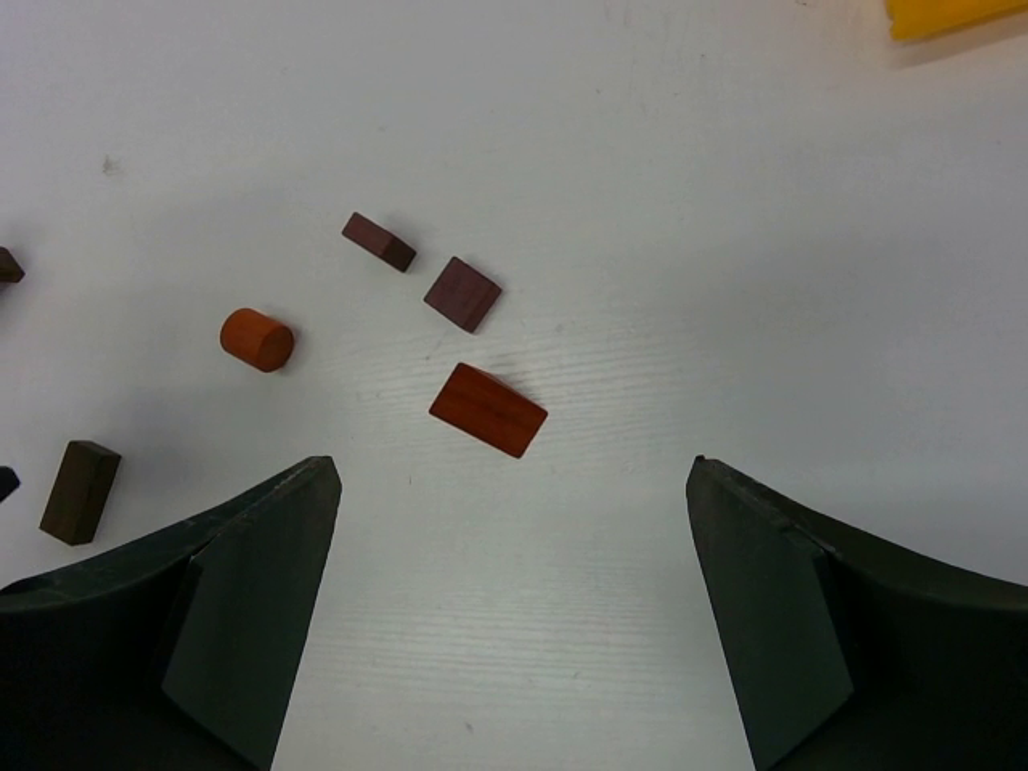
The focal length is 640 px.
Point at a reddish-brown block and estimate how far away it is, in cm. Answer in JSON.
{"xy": [479, 405], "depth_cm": 31.2}
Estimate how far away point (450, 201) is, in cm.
35.6
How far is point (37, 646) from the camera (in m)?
0.057
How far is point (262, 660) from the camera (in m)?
0.106
